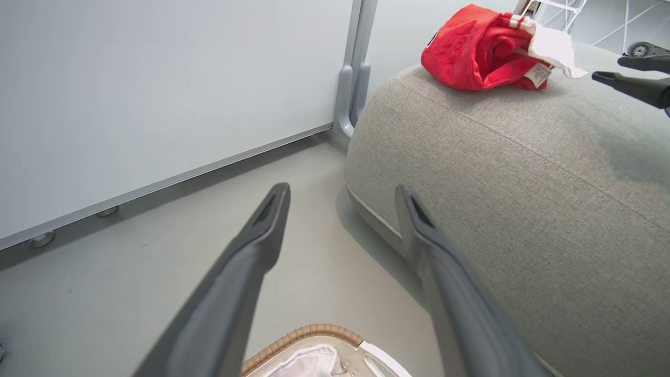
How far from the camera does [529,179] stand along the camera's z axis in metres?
0.277

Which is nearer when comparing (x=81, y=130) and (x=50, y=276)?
(x=81, y=130)

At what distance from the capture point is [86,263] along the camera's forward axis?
0.434m

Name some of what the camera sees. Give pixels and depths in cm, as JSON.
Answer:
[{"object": "seat", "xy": [528, 175], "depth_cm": 27.8}, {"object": "red-white jersey", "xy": [474, 52], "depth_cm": 29.0}]

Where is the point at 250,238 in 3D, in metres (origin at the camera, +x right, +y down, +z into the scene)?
(-0.024, 0.014, 0.077)

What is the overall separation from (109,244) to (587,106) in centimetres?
78.0

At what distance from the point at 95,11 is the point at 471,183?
50.8 centimetres

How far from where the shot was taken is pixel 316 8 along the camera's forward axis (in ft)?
1.638

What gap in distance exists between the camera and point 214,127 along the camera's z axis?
50.5cm

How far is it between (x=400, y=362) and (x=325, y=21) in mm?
642

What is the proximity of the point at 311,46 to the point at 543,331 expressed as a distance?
0.610 metres

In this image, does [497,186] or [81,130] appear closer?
[497,186]

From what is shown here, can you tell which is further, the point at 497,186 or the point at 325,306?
the point at 325,306

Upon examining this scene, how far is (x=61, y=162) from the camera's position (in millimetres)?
366

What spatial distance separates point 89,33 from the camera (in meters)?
0.304

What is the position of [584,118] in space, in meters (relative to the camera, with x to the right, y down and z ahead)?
(0.300, -0.084, 0.300)

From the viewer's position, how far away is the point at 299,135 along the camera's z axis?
26.90 inches

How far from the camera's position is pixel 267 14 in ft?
1.453
